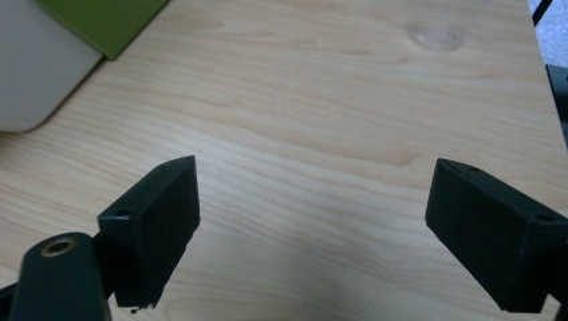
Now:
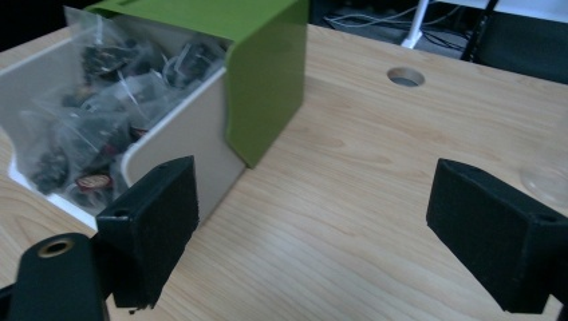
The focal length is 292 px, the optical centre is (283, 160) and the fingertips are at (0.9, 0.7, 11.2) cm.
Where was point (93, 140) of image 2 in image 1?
out of view
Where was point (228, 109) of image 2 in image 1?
out of view
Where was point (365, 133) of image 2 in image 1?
[247, 11]
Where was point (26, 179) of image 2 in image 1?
out of view
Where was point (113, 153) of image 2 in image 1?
out of view
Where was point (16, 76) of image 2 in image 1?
out of view
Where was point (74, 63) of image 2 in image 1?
out of view
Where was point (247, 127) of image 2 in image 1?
out of view
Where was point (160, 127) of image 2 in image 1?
out of view
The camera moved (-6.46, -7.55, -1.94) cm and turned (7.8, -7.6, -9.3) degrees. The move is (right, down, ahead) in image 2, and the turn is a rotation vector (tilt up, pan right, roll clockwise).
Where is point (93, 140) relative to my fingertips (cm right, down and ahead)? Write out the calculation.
Match in image 1: out of view, so can't triangulate
Depth by eye ≈ 18.4 cm
Right of the camera = (x - centre x) × depth / focal length = (93 - 283) × 18.4 / 292 = -12.0 cm
Down from the camera = (y - centre y) × depth / focal length = (140 - 160) × 18.4 / 292 = -1.3 cm
Offset = (right, down, depth) - fingertips = (-12.0, -1.3, 18.4) - (0.9, 0.7, 11.2) = (-12.9, -2.0, 7.2) cm
Between the fingers? no
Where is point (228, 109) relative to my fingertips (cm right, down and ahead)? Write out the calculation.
Match in image 1: out of view, so can't triangulate
Depth by eye ≈ 21.0 cm
Right of the camera = (x - centre x) × depth / focal length = (228 - 283) × 21.0 / 292 = -4.0 cm
Down from the camera = (y - centre y) × depth / focal length = (109 - 160) × 21.0 / 292 = -3.7 cm
Offset = (right, down, depth) - fingertips = (-4.0, -3.7, 21.0) - (0.9, 0.7, 11.2) = (-4.9, -4.4, 9.8) cm
Between the fingers? no
